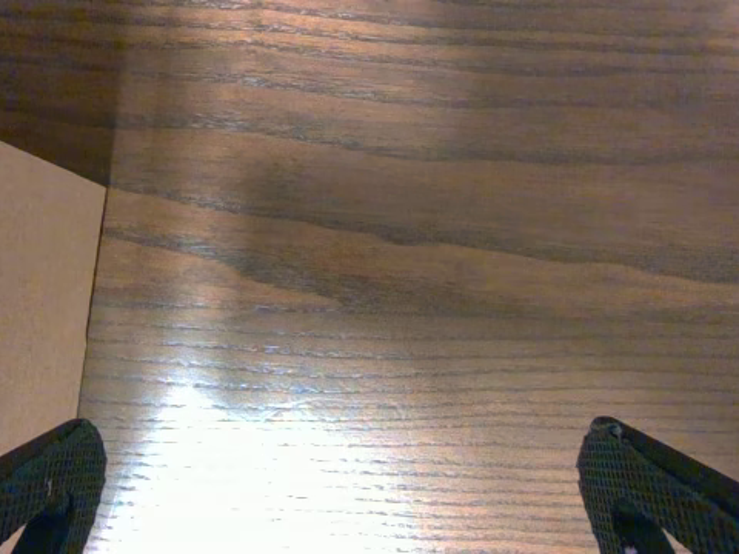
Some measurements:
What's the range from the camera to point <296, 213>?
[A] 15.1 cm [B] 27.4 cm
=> [A] 15.1 cm
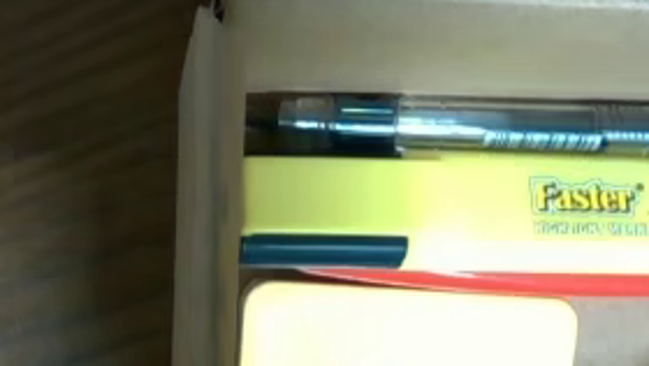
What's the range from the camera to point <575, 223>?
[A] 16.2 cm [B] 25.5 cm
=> [A] 16.2 cm
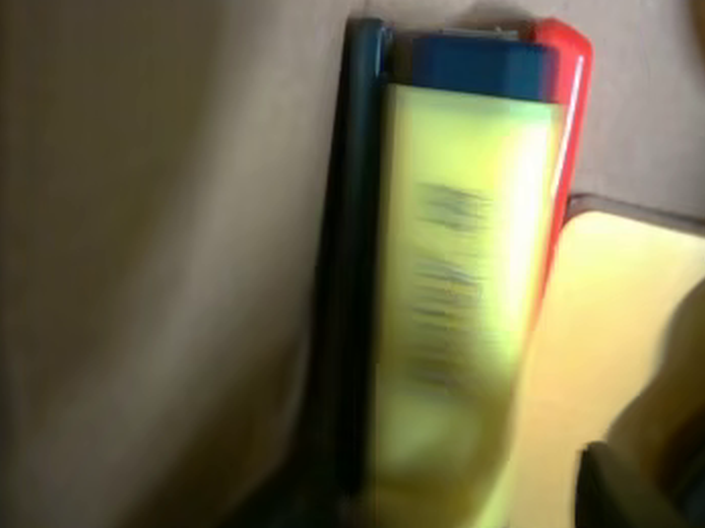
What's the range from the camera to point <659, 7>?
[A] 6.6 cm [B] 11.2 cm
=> [B] 11.2 cm
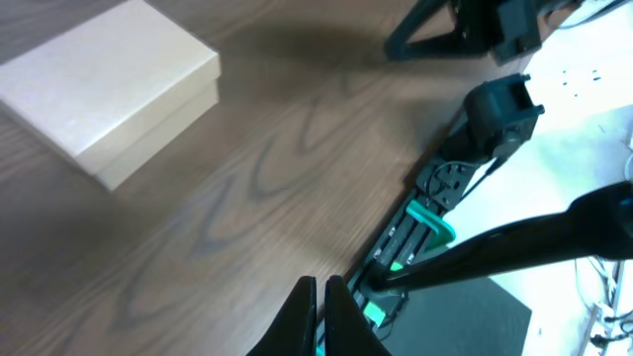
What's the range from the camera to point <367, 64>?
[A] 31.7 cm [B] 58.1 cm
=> [B] 58.1 cm
